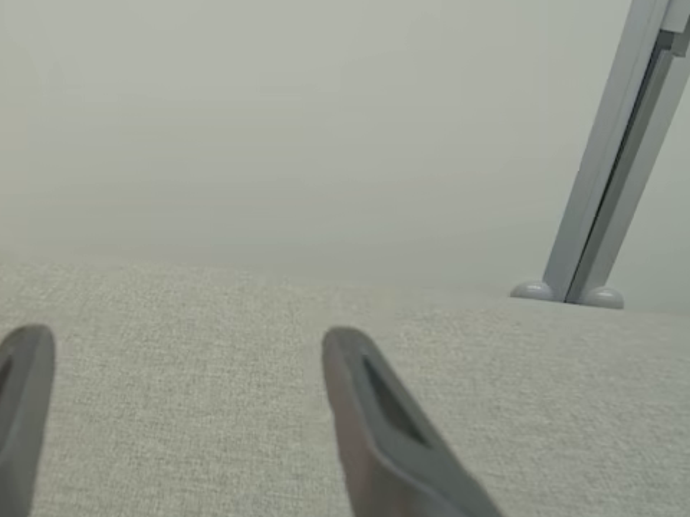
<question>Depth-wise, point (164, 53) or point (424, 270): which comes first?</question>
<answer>point (164, 53)</answer>
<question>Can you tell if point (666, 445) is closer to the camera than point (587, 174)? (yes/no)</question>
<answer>yes</answer>
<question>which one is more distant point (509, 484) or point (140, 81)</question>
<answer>point (140, 81)</answer>
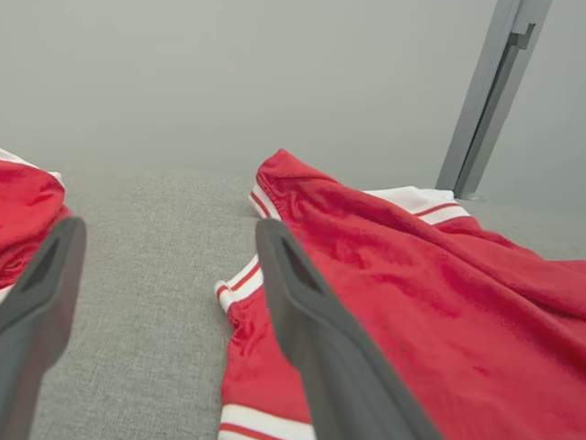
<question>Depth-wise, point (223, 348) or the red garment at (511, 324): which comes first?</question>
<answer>point (223, 348)</answer>
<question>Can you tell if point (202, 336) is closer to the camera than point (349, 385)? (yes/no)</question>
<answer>no</answer>
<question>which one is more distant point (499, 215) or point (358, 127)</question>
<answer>point (358, 127)</answer>
